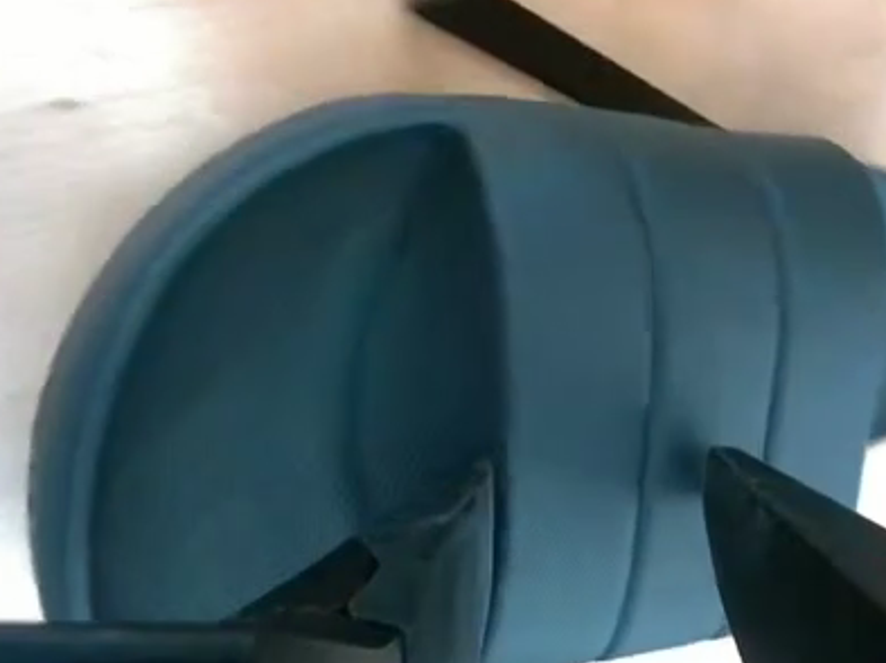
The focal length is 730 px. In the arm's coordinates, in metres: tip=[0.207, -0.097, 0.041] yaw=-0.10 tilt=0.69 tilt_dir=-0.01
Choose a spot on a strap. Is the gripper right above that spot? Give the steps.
Strap: at (643, 384)
Where the gripper would land: (578, 473)
Gap right in the image ≈ 0.013 m
Gap up in the image ≈ 0.012 m
Image right, in the arm's axes = (cos(yaw), sin(yaw)) = (cos(-0.10), sin(-0.10)) = (0.995, -0.100)
Image up, in the arm's axes = (-sin(yaw), cos(yaw)) = (0.100, 0.995)
Move = gap right × image right + gap up × image up = 0.013 × (0.995, -0.100) + 0.012 × (0.100, 0.995) = (0.014, 0.011) m
New position = tip + move = (0.207, -0.097) + (0.014, 0.011) = (0.221, -0.086) m
Distance to move = √(0.014² + 0.011²) = 0.018 m
Lined up (within 0.02 m)? 0.018 < 0.02, so yes
